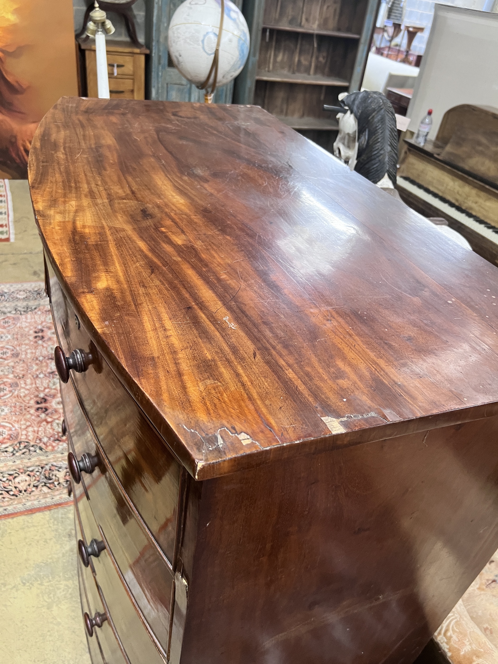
Please identify which of the chest drawer front at <118, 429> and the wooden cabinet with drawers at <117, 69> is nearest the camera. the chest drawer front
Distance between the cabinet drawer handle at <71, 362> and the wooden cabinet with drawers at <117, 69> please
Use cm. 266 centimeters
The cabinet drawer handle at <71, 362>: how wide? Use cm. 5 centimeters
